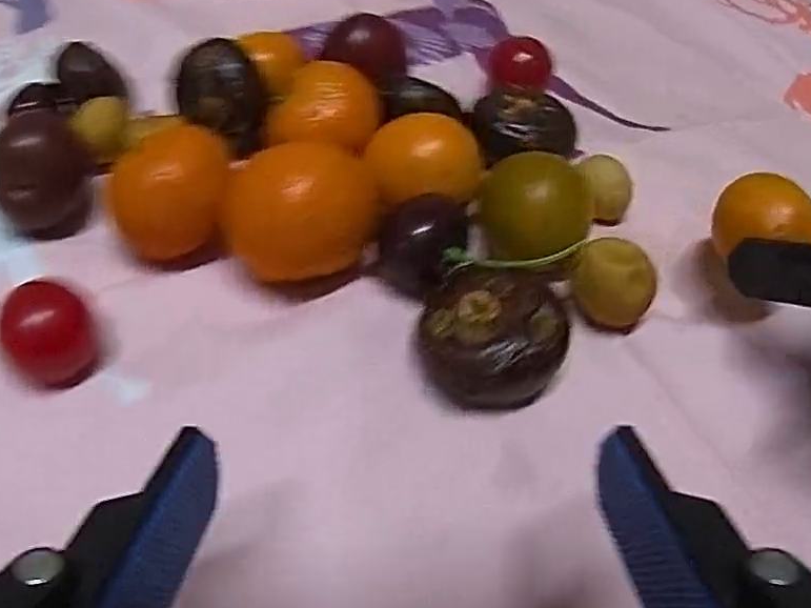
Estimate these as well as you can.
If pixel rows were numbered from the bottom of the photo upward, which of the orange at (301,206) or the red cherry tomato at (44,325) would sit on a lower-numbered row?
the red cherry tomato
Which is horizontally closer to the left edge of the image, the orange at (301,206) or the red cherry tomato at (44,325)?
the red cherry tomato
In standard pixel coordinates, does the orange at (301,206) have a larger x-coordinate than the red cherry tomato at (44,325)?
yes
